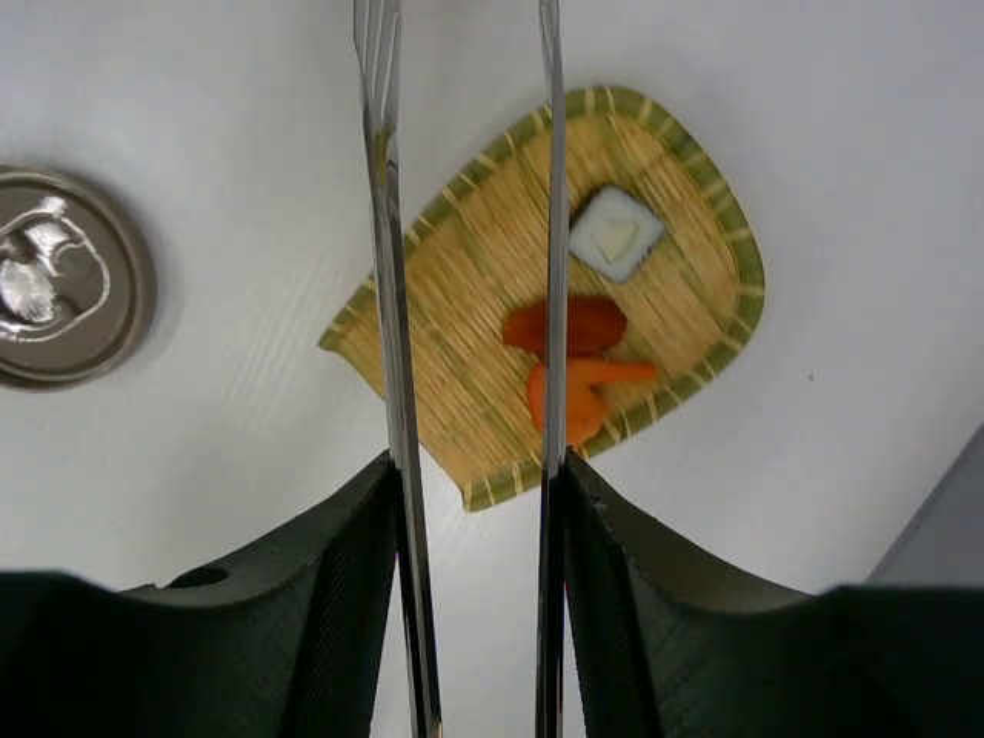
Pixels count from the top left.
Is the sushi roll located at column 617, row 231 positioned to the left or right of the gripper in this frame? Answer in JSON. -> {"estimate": "right"}
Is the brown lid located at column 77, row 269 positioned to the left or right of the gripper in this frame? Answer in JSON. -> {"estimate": "left"}
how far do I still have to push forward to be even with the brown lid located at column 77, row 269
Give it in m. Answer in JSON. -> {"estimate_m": 0.164}
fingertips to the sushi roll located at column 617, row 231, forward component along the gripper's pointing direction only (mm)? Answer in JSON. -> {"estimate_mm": 171}
